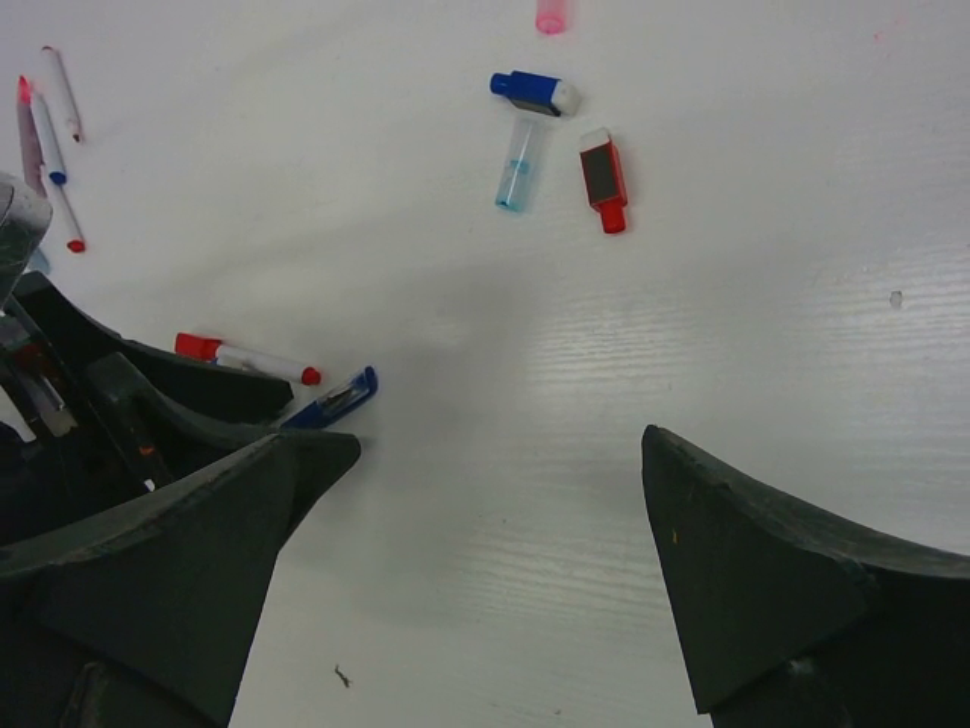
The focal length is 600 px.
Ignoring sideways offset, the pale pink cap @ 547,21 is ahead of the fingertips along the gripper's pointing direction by 7.8 in.
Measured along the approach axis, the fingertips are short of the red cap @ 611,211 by 4.6 in.
